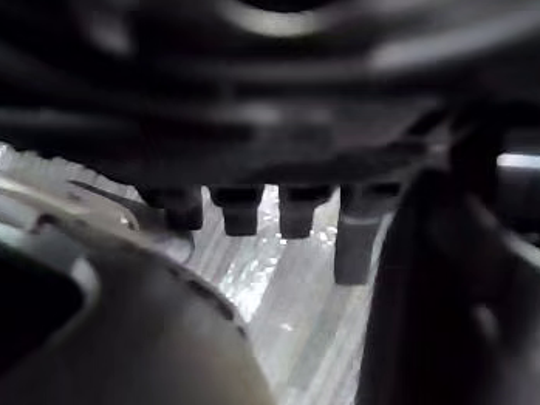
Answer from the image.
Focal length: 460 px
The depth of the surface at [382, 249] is 2.2in.
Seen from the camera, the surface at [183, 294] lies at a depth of 2.9in.
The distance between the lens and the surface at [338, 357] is 26.6in.
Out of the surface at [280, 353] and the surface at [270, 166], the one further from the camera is the surface at [280, 353].
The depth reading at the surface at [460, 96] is 1.8in.
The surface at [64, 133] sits 2.1in from the camera.
